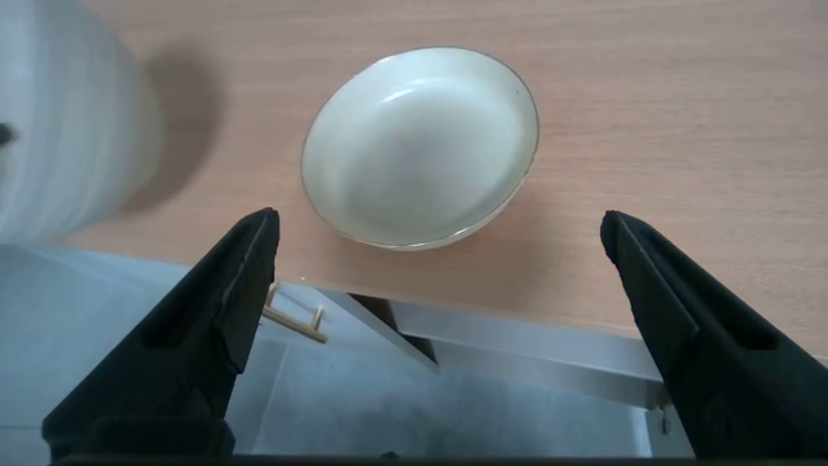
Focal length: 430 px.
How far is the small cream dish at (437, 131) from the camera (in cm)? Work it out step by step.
Physical span ≈ 13.2 cm
Edge pixels: (339, 230), (504, 65)
Span in pixels = √((504 − 339)² + (230 − 65)²) = 233 px
Distance from the camera = focal length × physical span / span in pixels = 430 × 13.2 / 233 = 24.4 cm
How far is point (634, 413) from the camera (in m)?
0.82
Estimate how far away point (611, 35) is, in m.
0.27
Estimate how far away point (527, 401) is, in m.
0.88
